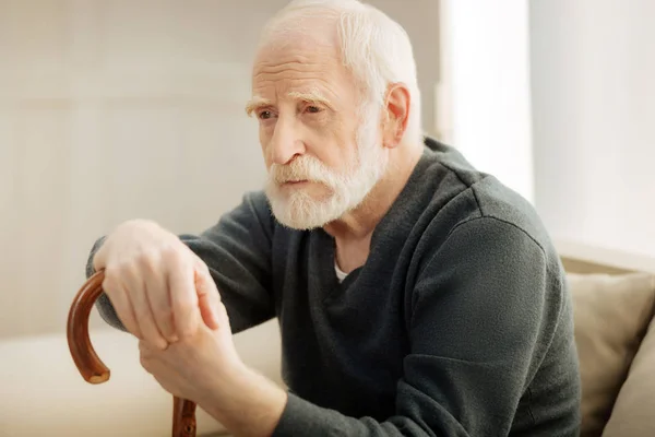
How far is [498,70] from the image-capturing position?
239cm

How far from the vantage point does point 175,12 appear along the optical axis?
2334 mm

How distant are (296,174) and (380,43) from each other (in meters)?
0.26

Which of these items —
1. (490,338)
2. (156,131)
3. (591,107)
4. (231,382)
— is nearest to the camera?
(231,382)

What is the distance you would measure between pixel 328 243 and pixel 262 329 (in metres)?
0.61

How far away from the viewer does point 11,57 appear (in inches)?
85.9

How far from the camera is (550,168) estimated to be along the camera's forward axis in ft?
7.20

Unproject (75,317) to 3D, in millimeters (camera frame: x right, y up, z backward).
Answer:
(-243, -95, -704)

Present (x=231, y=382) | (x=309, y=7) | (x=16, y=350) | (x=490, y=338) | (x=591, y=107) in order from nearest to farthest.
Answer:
(x=231, y=382)
(x=490, y=338)
(x=309, y=7)
(x=16, y=350)
(x=591, y=107)

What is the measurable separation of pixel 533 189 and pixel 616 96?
461 mm

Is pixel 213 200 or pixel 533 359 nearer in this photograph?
pixel 533 359

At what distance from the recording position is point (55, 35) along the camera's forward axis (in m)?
2.21

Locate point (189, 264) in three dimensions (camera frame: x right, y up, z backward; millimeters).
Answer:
(-139, -47, -734)

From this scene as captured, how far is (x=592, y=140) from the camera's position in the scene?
2.00 metres

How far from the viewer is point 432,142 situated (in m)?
1.39

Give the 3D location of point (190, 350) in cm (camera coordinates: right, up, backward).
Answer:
(-14, -14, -75)

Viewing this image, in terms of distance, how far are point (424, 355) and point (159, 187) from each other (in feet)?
5.23

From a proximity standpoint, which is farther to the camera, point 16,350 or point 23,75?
point 23,75

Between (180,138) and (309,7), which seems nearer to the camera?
(309,7)

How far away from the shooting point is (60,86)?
2227 mm

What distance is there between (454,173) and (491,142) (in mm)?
1322

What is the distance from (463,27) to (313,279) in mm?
1553

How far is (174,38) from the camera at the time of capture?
2340mm
